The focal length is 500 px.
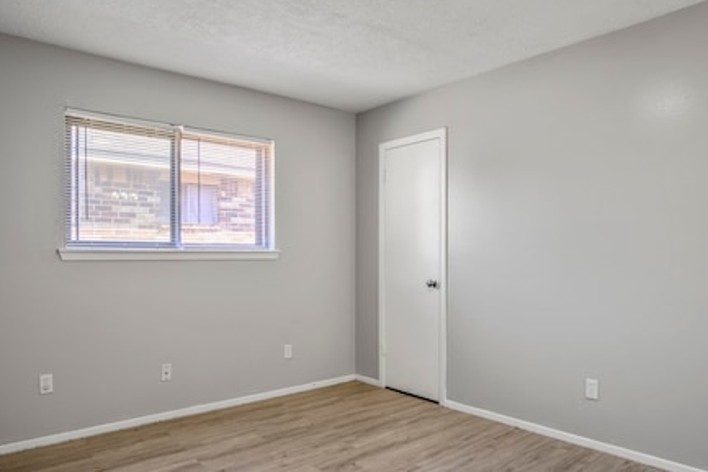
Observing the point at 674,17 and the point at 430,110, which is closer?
the point at 674,17

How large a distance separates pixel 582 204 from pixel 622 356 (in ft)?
3.19

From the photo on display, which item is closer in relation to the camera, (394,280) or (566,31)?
(566,31)

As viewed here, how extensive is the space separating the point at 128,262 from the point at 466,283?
8.14 ft

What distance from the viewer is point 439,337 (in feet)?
13.3

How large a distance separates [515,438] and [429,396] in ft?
3.17

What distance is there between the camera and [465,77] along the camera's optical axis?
12.8 ft

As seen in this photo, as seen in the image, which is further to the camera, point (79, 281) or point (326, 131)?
point (326, 131)

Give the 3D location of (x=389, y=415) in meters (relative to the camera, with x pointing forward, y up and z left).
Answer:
(3.71, -1.37, -0.27)

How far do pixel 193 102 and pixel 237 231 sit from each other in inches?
40.8

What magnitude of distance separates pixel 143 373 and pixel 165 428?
426mm

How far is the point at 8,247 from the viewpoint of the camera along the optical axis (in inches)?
120

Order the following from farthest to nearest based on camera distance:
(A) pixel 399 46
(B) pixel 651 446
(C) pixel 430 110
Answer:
(C) pixel 430 110, (A) pixel 399 46, (B) pixel 651 446

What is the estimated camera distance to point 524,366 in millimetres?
3448

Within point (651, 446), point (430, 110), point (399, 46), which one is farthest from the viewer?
point (430, 110)

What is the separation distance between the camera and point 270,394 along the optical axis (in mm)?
4159

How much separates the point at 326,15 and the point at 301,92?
1.41 meters

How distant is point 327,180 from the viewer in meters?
4.68

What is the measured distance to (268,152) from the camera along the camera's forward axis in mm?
4337

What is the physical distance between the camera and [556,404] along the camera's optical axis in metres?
3.26

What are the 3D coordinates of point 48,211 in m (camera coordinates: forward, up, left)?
(3.21, 0.15, 1.94)

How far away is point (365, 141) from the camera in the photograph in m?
4.81

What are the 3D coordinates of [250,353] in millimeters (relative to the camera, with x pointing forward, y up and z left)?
(4072, -980, 850)
